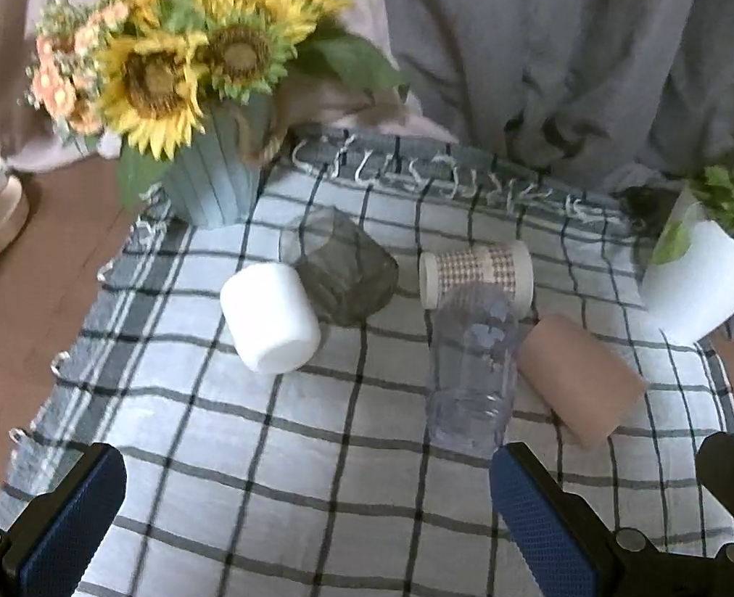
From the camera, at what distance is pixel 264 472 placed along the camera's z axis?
0.293 meters

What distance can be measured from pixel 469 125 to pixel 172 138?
0.376m

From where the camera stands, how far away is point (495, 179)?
523 millimetres

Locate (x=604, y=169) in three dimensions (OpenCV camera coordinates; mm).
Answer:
(298, -160, 481)

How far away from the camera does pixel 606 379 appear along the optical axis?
12.31 inches

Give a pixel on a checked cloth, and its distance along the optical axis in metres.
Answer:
(314, 517), 0.277 metres

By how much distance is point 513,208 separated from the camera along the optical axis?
1.721 ft

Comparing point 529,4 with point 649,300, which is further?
point 649,300

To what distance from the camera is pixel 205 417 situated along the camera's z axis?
1.021ft

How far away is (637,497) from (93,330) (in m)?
0.507

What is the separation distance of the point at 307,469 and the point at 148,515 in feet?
0.392

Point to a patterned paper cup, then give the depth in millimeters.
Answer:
[475,275], 375 millimeters

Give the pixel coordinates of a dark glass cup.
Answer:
(347, 269)

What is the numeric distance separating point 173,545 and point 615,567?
0.279 metres

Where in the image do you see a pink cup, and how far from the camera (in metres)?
(579, 379), 0.323 metres

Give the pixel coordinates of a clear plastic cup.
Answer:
(472, 368)

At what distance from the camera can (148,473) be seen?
0.275 meters

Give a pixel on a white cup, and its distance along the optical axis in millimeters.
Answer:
(272, 317), 313 millimeters

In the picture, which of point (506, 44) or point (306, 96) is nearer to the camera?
point (506, 44)

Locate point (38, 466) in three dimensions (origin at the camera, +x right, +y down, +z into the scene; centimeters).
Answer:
(-24.8, 12.8, 25.6)

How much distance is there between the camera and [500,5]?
35.8 cm

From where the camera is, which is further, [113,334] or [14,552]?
[113,334]

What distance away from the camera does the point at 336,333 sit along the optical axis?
382 millimetres
